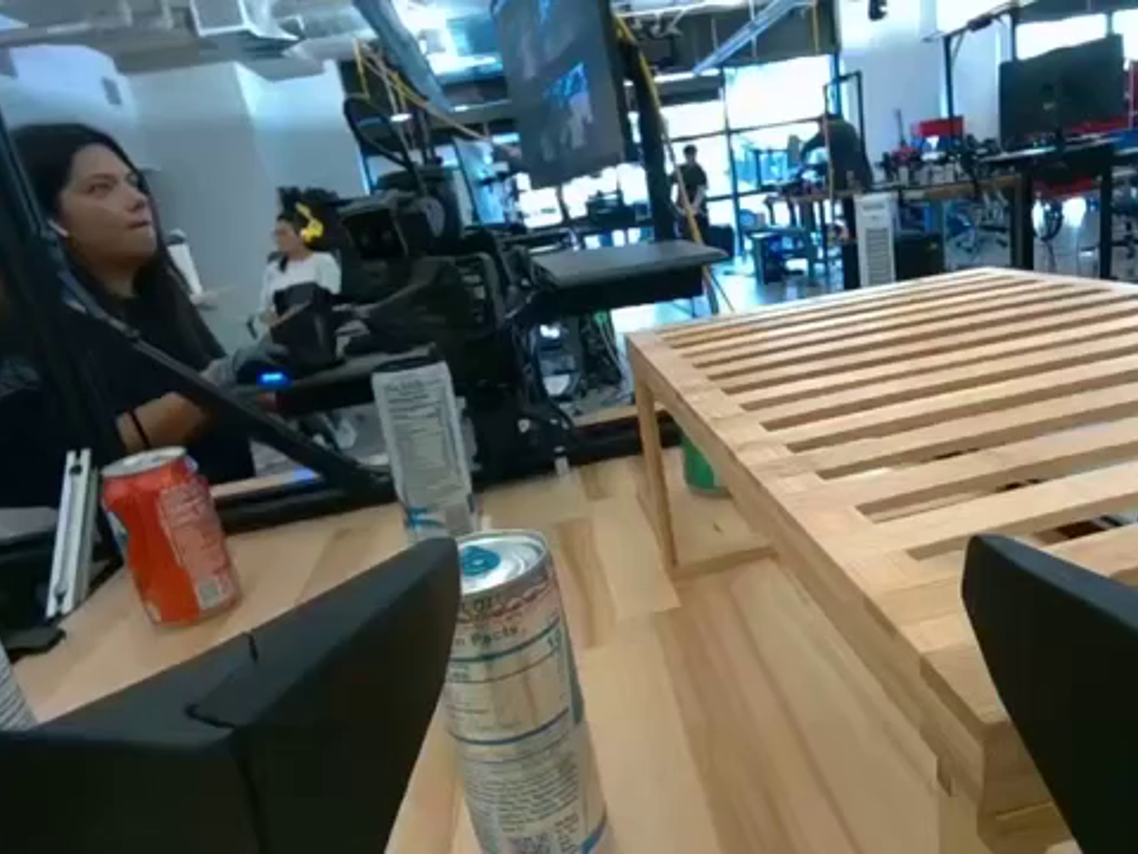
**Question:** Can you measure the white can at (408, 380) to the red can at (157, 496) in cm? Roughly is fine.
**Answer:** 19 cm.

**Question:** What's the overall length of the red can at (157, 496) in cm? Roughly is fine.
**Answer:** 13 cm.

